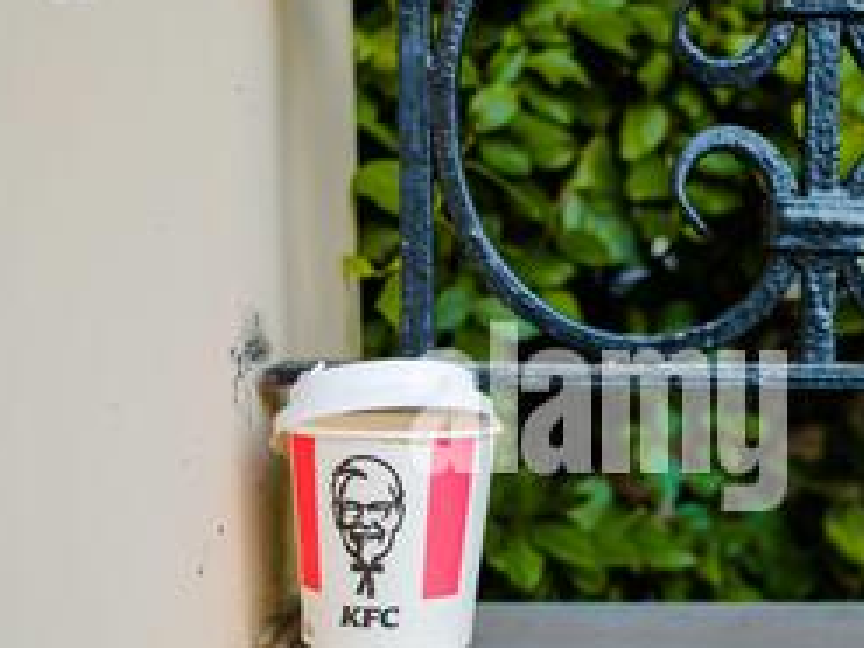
Input: Tell me how far it is between the white plastic lid at (x=379, y=390) and the kfc paper cup at (x=390, y=516).
A. 6.6 in
B. 1.8 in
C. 3.5 in
Output: B
